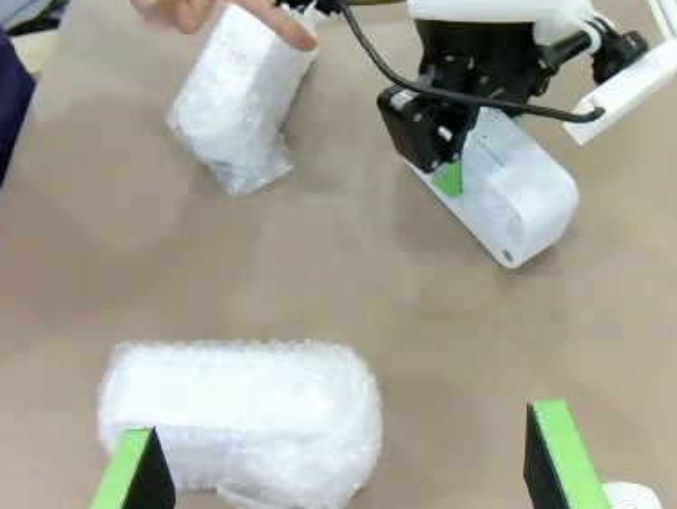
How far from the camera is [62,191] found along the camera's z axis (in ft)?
1.655

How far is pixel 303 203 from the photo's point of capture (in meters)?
0.486

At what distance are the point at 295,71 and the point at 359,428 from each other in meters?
0.301

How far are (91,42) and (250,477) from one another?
1.509 ft

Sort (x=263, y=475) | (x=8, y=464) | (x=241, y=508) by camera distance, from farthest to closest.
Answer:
(x=8, y=464)
(x=241, y=508)
(x=263, y=475)

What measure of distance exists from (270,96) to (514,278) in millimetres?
218

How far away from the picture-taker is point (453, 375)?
0.416 meters

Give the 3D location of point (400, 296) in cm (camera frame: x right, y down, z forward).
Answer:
(4.2, 2.8, 44.6)

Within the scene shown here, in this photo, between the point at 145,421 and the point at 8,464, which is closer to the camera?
the point at 145,421

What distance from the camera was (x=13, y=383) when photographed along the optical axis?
42.7 centimetres

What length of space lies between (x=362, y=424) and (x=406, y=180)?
0.222 m

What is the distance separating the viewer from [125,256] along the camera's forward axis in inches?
18.60

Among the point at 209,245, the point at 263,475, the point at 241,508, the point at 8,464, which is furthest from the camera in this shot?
the point at 209,245

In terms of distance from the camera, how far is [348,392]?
331mm

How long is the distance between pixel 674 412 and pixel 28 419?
1.442 ft

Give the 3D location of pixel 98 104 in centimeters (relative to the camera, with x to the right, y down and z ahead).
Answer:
(-21.2, -13.3, 54.8)

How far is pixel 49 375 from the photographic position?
42.9 centimetres

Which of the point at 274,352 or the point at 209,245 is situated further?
the point at 209,245

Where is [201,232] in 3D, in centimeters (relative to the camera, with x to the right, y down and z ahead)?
(-10.0, -1.6, 47.8)

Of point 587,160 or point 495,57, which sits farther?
point 587,160

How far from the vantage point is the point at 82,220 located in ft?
1.607

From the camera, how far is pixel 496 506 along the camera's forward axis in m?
0.374

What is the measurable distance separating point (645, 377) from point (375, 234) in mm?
214
